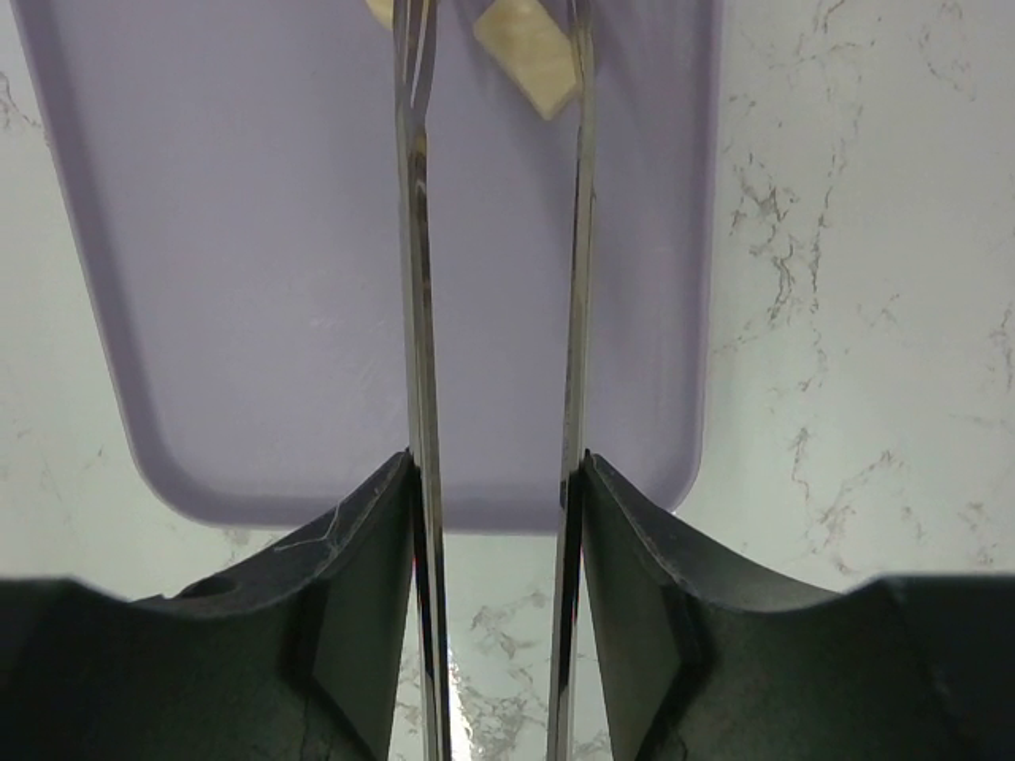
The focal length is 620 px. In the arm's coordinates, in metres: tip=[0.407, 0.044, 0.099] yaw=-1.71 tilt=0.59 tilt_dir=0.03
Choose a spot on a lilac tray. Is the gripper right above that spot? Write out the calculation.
Lilac tray: pixel (224, 127)
Where the gripper would land: (524, 375)
Error right in the image ≈ -0.103 m
Error up in the image ≈ 0.088 m
Image right, in the arm's axes = (cos(yaw), sin(yaw)) = (cos(-1.71), sin(-1.71)) = (-0.139, -0.990)
Image up, in the arm's axes = (-sin(yaw), cos(yaw)) = (0.990, -0.139)
Move = error right × image right + error up × image up = -0.103 × (-0.139, -0.990) + 0.088 × (0.990, -0.139) = (0.101, 0.090) m
Target = tip + move = (0.407, 0.044) + (0.101, 0.090) = (0.508, 0.134) m
Distance to move = √(0.101² + 0.090²) = 0.135 m
Lined up (within 0.02 m)? 0.135 ≥ 0.02, so no
